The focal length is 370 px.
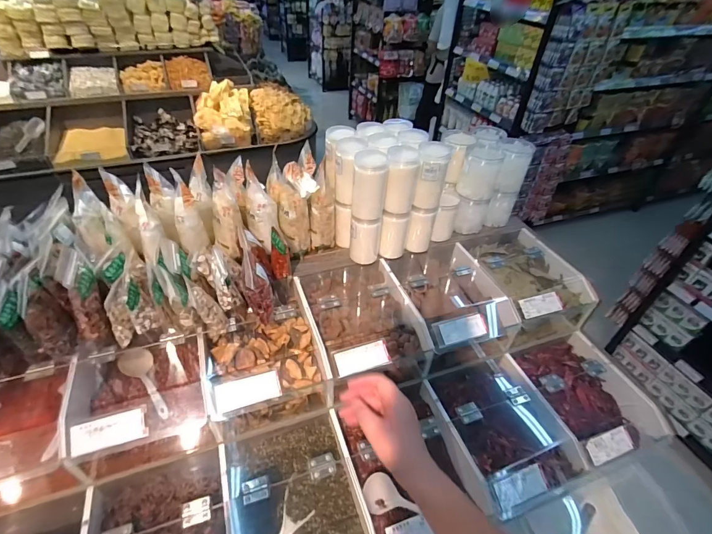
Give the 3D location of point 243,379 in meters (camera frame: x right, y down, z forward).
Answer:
(-0.182, 0.181, 0.590)

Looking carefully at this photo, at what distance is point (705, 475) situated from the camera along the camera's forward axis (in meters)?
1.721

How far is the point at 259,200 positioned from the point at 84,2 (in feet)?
7.786

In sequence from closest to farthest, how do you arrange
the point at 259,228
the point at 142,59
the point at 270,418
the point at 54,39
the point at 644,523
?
the point at 270,418 < the point at 259,228 < the point at 644,523 < the point at 54,39 < the point at 142,59

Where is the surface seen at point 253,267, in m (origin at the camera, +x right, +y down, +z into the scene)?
(-0.172, 0.000, 0.608)

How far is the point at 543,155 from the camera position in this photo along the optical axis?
2301 mm

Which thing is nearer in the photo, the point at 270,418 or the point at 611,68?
the point at 270,418

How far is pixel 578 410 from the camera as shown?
2.540 feet

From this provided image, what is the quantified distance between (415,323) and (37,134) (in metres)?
2.511

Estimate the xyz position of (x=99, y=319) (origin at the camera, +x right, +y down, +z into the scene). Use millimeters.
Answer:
(-421, 86, 590)

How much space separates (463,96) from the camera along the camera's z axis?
99.61 inches

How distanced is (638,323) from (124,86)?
10.234 feet

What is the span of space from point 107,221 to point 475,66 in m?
2.423

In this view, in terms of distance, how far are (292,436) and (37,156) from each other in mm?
2319

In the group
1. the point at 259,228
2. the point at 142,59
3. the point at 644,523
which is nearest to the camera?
the point at 259,228

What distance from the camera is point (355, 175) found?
67.6 centimetres

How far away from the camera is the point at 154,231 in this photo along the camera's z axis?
631 mm

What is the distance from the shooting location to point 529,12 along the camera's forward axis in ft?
6.311

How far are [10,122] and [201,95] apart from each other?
108.0 cm

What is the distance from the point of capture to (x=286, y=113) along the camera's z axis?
2361 mm

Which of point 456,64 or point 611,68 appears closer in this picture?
point 611,68

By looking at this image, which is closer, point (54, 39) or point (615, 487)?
point (615, 487)

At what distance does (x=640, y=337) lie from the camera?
180.8 cm
